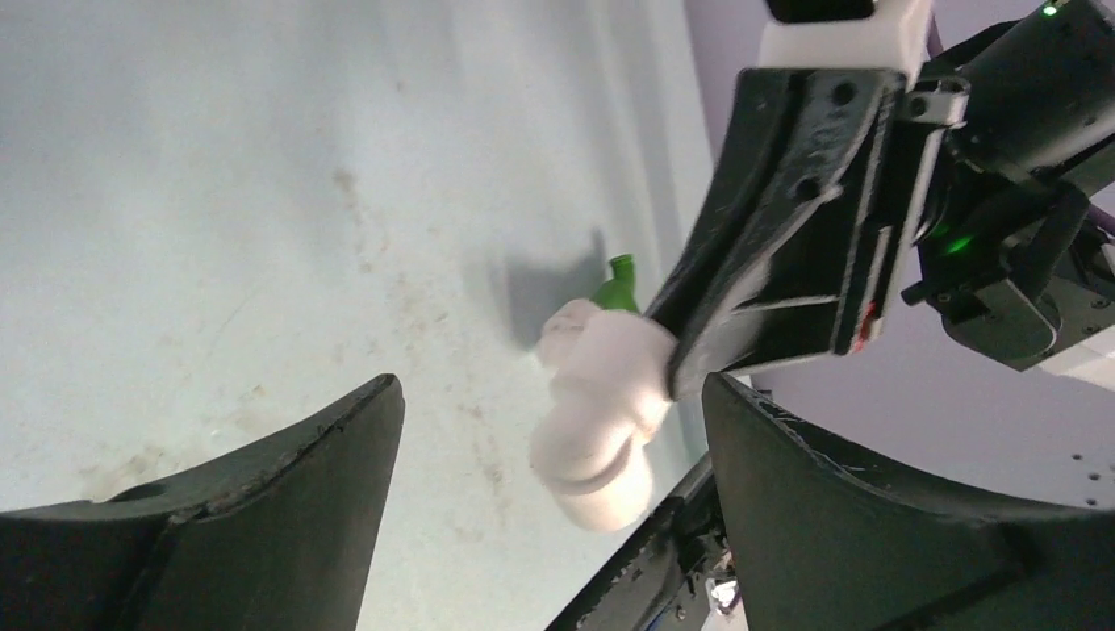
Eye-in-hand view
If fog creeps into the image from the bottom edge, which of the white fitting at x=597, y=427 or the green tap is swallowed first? the white fitting
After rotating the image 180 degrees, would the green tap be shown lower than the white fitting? yes
